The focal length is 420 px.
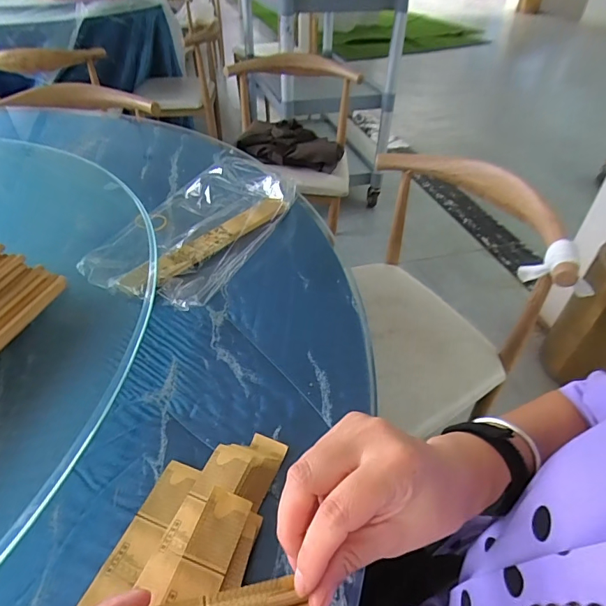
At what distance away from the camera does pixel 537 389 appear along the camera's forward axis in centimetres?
123.0

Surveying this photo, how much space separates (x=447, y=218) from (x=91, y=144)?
5.448 ft

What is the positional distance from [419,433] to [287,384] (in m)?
0.412

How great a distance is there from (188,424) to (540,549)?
0.267m

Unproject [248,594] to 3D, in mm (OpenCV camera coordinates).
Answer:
(-26, 141, 202)

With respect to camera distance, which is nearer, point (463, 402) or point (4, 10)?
point (463, 402)

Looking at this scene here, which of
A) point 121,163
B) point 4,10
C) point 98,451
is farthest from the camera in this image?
point 4,10

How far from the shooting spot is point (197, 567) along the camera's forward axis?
26.7 cm

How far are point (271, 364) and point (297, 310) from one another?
0.081 metres

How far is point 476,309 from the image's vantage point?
1532 mm

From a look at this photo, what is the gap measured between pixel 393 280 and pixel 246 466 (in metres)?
0.766

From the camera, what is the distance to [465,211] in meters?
2.001

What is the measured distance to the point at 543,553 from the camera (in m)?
0.216

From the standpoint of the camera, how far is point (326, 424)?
364 millimetres

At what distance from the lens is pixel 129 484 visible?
0.326 metres

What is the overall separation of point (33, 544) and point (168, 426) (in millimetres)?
117

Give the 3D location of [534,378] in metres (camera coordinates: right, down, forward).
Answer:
(0.684, 0.224, 1.235)

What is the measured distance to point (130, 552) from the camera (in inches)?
11.29

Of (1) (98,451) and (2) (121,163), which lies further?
(2) (121,163)

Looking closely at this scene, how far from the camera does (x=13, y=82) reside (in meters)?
1.790

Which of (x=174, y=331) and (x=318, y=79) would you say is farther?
(x=318, y=79)

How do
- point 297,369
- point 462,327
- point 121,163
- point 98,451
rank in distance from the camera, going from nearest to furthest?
1. point 98,451
2. point 297,369
3. point 121,163
4. point 462,327

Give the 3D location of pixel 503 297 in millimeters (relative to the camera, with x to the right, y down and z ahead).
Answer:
(760, -20, 1582)
